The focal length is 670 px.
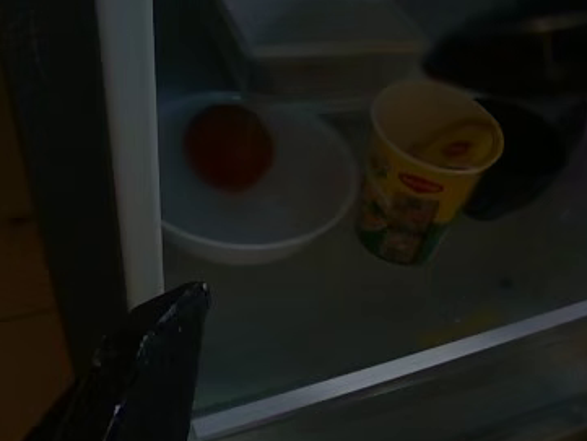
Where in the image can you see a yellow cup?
(426, 163)

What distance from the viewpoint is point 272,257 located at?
427 millimetres

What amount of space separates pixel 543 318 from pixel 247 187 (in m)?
0.230

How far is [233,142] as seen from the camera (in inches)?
18.83

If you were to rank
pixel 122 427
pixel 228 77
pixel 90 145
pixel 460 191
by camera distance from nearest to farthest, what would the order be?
pixel 122 427
pixel 90 145
pixel 460 191
pixel 228 77

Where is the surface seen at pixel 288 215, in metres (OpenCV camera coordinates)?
(-0.002, -0.004, 0.458)

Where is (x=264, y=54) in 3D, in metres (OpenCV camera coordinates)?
(-0.019, -0.115, 0.465)

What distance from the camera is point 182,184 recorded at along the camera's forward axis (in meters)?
0.470

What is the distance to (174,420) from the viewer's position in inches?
3.68

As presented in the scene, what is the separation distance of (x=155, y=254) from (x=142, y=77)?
0.247 ft

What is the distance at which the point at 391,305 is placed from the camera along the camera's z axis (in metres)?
0.459

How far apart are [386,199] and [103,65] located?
0.277 metres

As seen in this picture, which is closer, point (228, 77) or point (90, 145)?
point (90, 145)

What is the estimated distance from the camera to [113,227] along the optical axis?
219 mm

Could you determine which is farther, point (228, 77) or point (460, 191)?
point (228, 77)

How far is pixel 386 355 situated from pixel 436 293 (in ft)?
0.233

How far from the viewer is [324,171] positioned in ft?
1.561

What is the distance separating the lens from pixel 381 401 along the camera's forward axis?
449 mm
